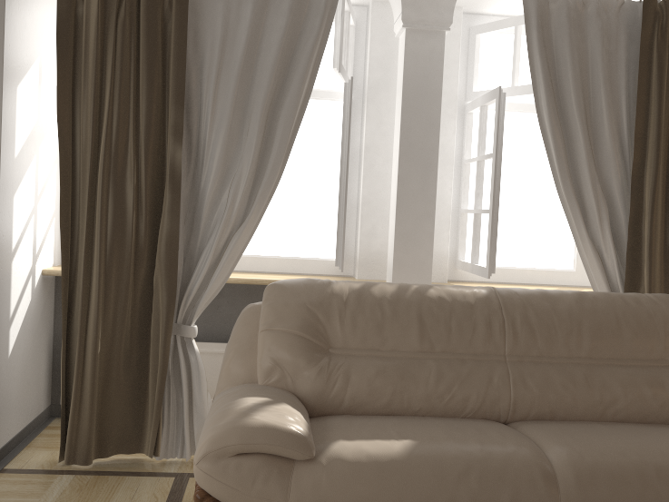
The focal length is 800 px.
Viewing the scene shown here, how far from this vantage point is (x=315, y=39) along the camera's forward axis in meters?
3.56

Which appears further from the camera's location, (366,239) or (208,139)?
(366,239)

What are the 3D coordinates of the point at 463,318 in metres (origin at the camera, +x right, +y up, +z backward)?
(0.47, -0.25, -2.95)

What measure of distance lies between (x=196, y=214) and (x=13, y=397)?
1.17m

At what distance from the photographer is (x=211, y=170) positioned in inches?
141

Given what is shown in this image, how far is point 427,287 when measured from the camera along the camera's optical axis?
3.09 meters

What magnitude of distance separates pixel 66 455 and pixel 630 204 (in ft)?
8.98

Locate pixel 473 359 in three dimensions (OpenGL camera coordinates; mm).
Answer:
(501, -390, -2902)

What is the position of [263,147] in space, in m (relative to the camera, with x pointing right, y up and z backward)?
(-0.32, 0.47, -3.64)

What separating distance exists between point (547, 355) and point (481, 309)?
0.95ft

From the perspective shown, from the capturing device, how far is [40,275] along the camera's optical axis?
3992 mm

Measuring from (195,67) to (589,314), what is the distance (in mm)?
1966

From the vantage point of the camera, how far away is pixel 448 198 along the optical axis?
4391 millimetres

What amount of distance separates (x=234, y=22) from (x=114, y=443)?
1.95 meters

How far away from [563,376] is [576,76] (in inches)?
58.7

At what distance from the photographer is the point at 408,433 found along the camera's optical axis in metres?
2.52

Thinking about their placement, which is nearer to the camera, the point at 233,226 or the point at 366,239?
the point at 233,226

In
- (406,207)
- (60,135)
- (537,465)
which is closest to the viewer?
(537,465)

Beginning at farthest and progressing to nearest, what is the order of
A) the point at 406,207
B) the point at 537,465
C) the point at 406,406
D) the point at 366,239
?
the point at 366,239, the point at 406,207, the point at 406,406, the point at 537,465

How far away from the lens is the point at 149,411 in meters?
3.60

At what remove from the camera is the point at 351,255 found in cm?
448

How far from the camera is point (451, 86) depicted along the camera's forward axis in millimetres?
4361

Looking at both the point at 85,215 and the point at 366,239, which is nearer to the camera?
the point at 85,215
